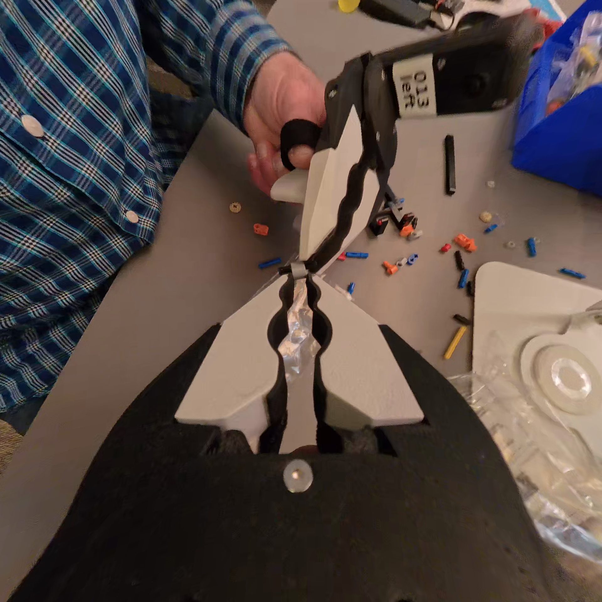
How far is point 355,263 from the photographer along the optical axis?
27.3 centimetres

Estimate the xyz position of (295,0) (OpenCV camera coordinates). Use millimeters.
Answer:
(-9, -540, 454)

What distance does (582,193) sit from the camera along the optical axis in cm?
33.2

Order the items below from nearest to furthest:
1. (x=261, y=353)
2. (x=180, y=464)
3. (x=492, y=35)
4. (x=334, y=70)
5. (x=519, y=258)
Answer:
(x=180, y=464)
(x=261, y=353)
(x=492, y=35)
(x=519, y=258)
(x=334, y=70)

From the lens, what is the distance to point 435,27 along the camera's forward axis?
1.544ft

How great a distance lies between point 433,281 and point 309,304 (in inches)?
7.88

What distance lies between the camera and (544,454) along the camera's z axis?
0.214m

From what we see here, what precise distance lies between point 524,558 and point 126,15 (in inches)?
13.79

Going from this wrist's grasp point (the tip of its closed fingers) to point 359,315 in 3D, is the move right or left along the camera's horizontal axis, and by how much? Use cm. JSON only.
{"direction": "right", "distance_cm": 2.3}

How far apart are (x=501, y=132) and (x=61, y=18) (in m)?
0.490

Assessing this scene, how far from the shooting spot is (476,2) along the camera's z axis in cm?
52.5

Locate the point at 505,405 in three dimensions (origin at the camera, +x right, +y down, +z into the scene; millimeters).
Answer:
(184, 94, 227)

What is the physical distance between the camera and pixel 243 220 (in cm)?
28.2

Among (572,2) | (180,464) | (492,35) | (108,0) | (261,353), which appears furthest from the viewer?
(572,2)

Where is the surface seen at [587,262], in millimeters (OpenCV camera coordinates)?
(333, -45, 294)

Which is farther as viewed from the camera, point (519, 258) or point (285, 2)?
point (285, 2)

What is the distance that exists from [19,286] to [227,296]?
157 mm

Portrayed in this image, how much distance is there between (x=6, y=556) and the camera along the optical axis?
0.172 meters

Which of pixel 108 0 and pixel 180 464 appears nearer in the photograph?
pixel 180 464

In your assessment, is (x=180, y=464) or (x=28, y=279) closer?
(x=180, y=464)

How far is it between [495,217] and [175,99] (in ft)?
1.508

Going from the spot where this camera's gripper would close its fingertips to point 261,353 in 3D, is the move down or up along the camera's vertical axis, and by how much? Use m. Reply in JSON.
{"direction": "down", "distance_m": 0.032}

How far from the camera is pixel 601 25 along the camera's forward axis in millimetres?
315

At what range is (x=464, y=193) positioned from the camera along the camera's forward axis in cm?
31.8

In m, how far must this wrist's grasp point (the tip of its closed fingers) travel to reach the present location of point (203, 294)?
0.136

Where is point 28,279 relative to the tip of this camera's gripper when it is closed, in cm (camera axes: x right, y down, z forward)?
(-21.6, -0.2, 4.8)

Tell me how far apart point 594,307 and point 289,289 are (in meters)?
0.312
